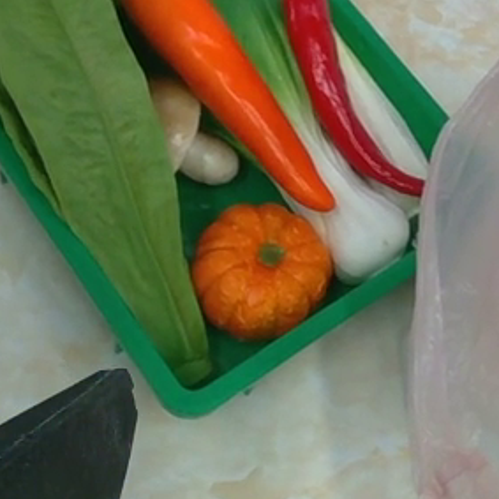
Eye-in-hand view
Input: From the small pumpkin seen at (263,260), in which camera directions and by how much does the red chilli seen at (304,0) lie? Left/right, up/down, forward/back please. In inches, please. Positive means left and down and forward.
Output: (-0.8, -6.0, 1.1)
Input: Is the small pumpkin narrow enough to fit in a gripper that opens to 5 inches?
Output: yep
